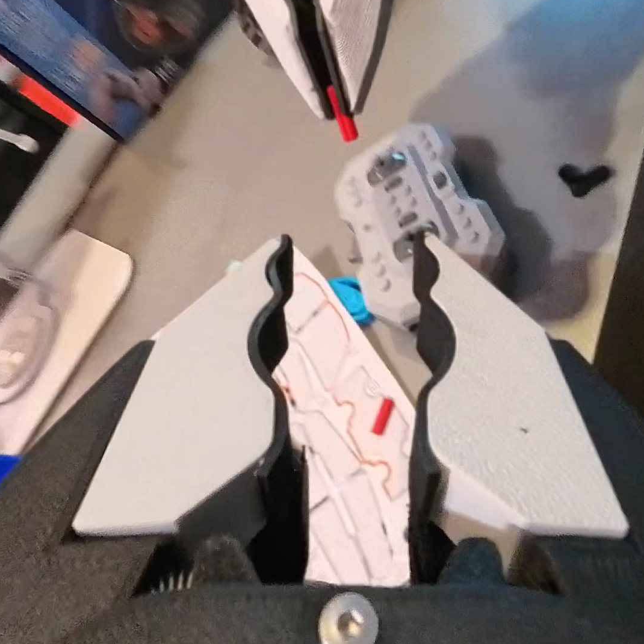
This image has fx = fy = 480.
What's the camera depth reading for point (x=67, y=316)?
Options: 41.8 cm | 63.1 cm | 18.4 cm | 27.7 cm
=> 41.8 cm
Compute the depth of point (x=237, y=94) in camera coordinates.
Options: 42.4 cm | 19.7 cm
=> 42.4 cm
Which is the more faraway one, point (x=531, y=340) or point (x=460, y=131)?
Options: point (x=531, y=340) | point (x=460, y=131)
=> point (x=460, y=131)
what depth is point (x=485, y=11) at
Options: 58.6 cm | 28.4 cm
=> 28.4 cm
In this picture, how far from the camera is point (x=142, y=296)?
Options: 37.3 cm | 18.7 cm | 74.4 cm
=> 37.3 cm
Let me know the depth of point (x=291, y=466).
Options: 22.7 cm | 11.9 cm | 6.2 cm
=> 22.7 cm
